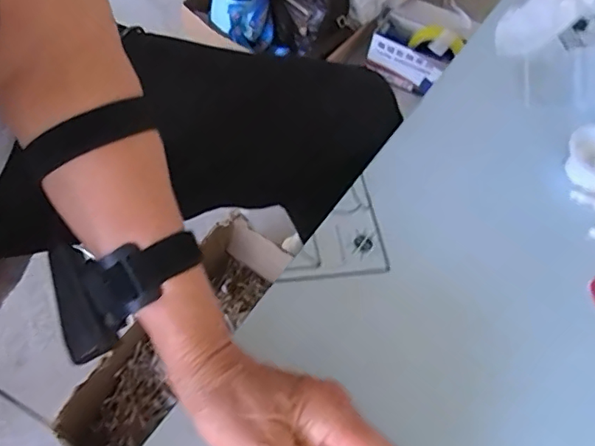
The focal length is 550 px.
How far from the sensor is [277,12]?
1043 millimetres

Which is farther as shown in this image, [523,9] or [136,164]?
[523,9]

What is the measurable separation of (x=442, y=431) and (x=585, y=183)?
0.223 metres

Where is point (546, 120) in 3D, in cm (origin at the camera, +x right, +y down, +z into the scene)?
(20.5, -8.8, 48.3)

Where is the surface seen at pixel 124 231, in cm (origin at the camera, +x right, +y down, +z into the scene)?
(-9.7, 0.5, 29.6)

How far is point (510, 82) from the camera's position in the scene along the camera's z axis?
508mm

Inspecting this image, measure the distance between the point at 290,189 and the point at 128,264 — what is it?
38.6 centimetres

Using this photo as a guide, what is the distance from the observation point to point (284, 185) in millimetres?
666

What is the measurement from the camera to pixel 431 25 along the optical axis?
102.5 centimetres

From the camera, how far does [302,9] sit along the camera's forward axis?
1016 millimetres

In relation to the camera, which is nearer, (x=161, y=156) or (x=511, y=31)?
(x=161, y=156)

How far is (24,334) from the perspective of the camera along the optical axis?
2.649ft

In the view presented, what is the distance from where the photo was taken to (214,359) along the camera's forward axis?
11.56 inches

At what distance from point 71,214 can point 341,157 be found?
35.3 cm

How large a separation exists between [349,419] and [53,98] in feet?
0.739

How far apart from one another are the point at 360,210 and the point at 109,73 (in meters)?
0.220

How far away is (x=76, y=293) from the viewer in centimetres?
31.6

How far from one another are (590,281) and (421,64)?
70.8cm

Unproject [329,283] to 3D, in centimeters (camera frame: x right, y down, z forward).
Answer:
(2.1, 4.2, 40.4)

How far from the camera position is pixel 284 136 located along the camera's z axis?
63.8cm
